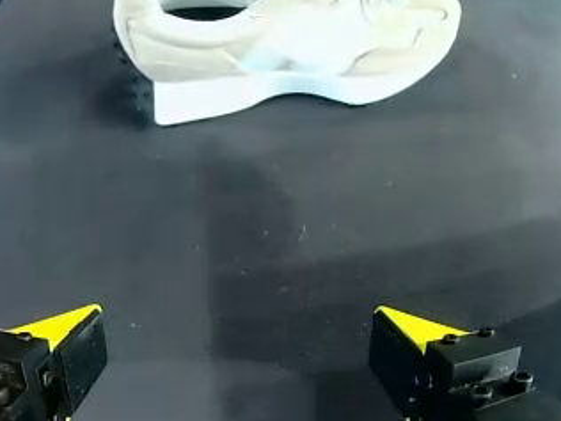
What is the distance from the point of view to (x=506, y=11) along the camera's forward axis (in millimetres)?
352

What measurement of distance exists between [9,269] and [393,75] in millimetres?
338

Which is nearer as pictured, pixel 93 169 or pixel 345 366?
pixel 345 366

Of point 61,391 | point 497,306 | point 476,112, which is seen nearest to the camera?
point 61,391

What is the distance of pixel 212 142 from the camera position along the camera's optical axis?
27.2cm

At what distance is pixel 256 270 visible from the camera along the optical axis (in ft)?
0.78

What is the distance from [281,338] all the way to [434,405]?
0.521 feet

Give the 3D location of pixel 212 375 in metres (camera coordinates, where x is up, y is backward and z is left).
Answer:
(-0.103, -0.213, 0.040)

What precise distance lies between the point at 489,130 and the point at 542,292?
14.2 centimetres

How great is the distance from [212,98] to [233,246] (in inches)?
4.21

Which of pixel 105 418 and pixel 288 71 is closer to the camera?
pixel 105 418

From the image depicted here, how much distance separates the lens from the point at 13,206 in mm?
247

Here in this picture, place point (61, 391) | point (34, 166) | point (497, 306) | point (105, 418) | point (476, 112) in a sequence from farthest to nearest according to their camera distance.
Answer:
1. point (476, 112)
2. point (34, 166)
3. point (497, 306)
4. point (105, 418)
5. point (61, 391)

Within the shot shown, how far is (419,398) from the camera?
7.9 cm

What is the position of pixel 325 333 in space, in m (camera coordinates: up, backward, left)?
(-0.077, -0.225, -0.029)

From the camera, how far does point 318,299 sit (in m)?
0.23

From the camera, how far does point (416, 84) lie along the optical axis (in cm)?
29.8

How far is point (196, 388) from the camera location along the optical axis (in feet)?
0.69

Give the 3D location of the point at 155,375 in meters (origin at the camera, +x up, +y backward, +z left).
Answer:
(-0.106, -0.211, 0.076)

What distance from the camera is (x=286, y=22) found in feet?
0.71

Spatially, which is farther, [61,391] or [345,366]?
[345,366]

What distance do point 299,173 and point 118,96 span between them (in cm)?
16.9

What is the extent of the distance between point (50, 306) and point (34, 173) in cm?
11.5
